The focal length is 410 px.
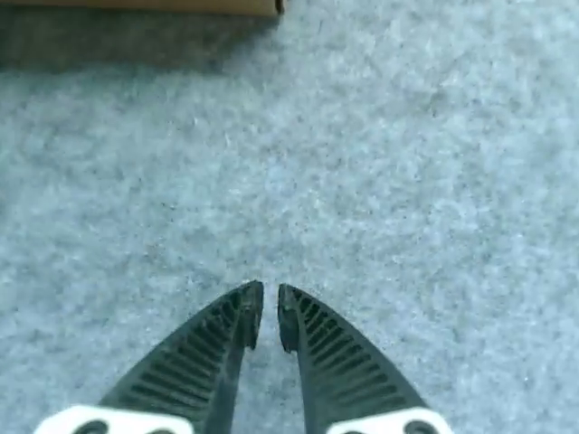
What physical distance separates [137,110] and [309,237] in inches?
2.92

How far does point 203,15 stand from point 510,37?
11.1 cm

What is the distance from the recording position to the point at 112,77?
0.470 ft

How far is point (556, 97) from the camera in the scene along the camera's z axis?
14.5 centimetres

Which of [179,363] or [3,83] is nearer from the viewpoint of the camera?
[179,363]

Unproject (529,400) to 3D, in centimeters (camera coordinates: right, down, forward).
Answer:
(7.4, 5.9, 13.1)

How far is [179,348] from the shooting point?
95mm

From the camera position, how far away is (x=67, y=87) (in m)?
0.143

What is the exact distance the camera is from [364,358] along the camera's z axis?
94 mm

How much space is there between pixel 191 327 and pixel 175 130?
7.1 cm

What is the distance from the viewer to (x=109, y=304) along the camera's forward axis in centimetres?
13.2

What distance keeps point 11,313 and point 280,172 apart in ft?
0.322

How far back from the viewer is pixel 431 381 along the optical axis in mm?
131

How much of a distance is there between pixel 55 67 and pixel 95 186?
0.046 meters

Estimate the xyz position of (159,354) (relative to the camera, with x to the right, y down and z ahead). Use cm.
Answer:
(-3.1, 3.1, 9.2)

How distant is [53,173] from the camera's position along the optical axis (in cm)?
13.8

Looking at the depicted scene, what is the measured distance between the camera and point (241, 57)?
0.475ft

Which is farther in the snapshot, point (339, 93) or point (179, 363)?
point (339, 93)

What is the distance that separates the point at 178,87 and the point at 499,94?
113mm

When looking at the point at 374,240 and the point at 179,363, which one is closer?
the point at 179,363

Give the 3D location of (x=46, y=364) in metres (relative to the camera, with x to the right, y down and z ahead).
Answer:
(-0.080, 0.047, 0.129)
